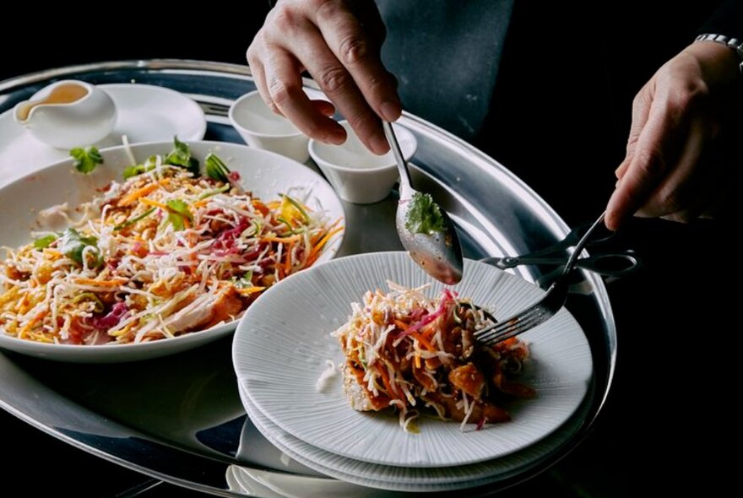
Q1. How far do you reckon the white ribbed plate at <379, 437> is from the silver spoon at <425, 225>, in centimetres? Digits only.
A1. 17.2

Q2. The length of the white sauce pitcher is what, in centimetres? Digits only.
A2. 9.8

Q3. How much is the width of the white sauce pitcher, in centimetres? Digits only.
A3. 6.5

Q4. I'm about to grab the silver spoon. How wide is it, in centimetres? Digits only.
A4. 3.8

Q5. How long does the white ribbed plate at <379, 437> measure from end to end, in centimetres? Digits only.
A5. 24.2

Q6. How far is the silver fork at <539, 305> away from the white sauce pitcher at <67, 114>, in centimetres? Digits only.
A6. 52.2

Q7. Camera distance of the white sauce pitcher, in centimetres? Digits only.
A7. 104.9

